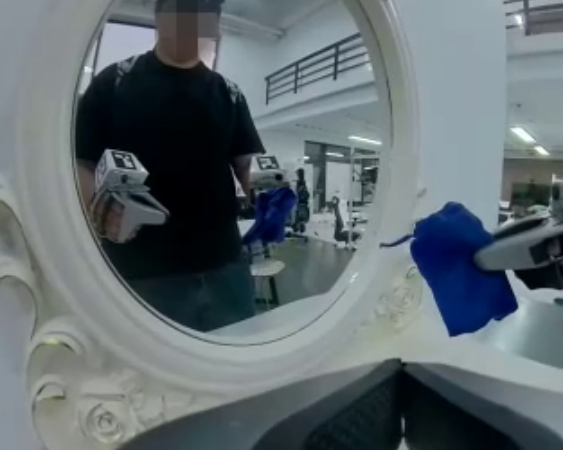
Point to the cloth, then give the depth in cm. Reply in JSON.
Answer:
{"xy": [463, 267], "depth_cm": 23.4}

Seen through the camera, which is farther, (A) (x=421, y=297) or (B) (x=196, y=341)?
(A) (x=421, y=297)

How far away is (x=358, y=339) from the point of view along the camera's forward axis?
1.519 ft

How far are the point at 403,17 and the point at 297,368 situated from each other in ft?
2.06

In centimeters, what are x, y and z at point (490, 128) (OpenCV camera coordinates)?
(69.9, -35.9, 72.7)

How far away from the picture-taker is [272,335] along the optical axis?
0.41m

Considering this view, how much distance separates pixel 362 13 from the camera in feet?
1.28

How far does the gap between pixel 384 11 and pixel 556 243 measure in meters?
0.44

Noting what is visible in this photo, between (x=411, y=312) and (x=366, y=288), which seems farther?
(x=411, y=312)

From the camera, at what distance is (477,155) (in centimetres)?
67.1

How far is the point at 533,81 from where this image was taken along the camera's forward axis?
6.165ft

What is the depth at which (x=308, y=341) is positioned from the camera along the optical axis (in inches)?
15.67

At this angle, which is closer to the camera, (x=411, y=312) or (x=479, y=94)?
(x=411, y=312)

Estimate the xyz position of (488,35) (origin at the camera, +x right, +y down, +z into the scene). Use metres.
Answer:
(0.652, -0.701, 0.647)

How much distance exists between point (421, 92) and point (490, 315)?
0.45 metres

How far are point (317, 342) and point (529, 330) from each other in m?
2.47

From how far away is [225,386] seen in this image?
329mm

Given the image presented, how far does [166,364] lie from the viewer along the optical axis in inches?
11.50
